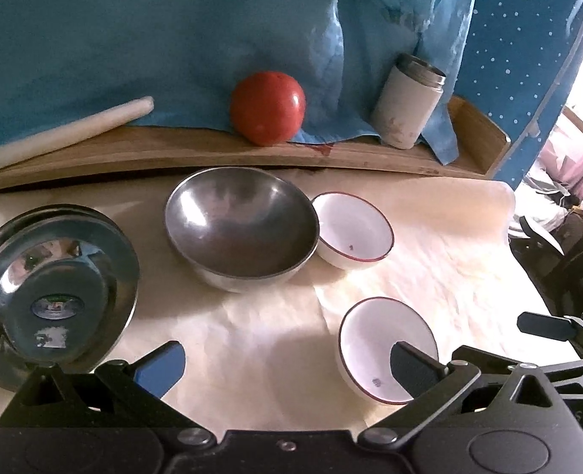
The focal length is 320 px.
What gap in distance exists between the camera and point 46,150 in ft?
0.728

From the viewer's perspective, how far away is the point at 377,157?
333mm

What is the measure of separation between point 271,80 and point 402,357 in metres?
0.228

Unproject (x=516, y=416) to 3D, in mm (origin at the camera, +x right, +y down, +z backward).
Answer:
(52, 40, -53)

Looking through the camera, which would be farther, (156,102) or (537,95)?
(537,95)

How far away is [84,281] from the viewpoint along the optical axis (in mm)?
217

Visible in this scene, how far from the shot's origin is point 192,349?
0.216 meters

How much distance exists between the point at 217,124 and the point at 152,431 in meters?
0.278

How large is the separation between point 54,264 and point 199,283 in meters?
0.130

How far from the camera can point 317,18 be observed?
0.228 metres

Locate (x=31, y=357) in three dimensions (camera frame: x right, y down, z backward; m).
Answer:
(-0.183, 0.081, -0.162)

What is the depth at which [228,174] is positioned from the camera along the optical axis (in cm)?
27.0

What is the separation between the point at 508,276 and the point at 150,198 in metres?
0.452

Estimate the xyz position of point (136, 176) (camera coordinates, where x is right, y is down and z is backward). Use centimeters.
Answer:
(-15.3, -6.1, -29.4)

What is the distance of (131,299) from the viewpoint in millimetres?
210

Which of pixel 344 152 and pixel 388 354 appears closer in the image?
pixel 388 354

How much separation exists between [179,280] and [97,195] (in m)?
0.128

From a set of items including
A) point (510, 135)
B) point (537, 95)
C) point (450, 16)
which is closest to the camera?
point (450, 16)

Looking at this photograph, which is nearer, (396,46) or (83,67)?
(83,67)

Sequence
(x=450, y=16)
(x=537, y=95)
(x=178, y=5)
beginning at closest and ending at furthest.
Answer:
1. (x=178, y=5)
2. (x=450, y=16)
3. (x=537, y=95)

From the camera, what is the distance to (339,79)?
12.34 inches

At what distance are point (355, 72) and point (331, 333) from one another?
0.881ft

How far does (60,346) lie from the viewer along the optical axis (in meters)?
0.178
